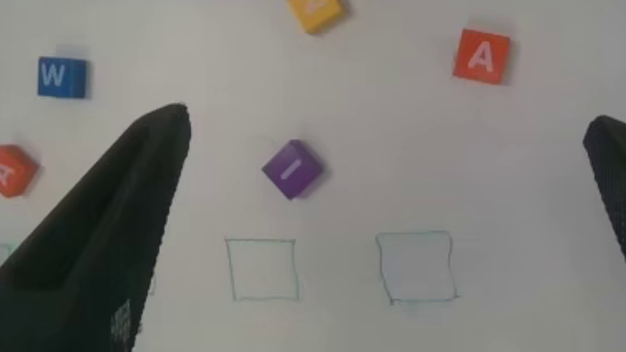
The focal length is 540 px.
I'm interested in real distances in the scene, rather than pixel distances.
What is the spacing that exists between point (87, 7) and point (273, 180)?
19.8cm

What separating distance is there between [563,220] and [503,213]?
0.123 feet

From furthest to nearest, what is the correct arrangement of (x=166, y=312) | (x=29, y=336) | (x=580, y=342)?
(x=166, y=312) > (x=580, y=342) > (x=29, y=336)

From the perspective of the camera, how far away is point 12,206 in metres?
0.445

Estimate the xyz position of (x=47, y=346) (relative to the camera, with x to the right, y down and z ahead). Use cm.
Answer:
(-3.5, 2.3, 7.5)

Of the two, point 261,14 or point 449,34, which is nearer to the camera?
point 449,34

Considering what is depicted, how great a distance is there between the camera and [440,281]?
1.196 ft

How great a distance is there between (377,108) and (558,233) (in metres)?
0.143

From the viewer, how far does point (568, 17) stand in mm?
327

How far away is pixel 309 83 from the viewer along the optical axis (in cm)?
37.4

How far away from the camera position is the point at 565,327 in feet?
1.137

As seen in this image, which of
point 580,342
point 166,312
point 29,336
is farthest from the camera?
point 166,312

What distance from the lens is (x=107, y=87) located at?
1.356ft

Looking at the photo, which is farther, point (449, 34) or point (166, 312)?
point (166, 312)

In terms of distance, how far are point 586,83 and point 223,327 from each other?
304 millimetres

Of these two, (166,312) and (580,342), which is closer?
(580,342)

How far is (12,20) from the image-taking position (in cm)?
42.9

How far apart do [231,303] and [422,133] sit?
0.610 feet

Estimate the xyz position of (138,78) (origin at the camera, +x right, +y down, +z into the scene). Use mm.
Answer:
(-129, -73, 406)

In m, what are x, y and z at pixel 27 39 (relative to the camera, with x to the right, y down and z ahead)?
(-0.222, -0.107, 0.427)

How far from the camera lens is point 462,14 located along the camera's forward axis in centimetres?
34.3

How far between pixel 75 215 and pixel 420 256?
0.298 metres

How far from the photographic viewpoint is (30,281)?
8.5 centimetres
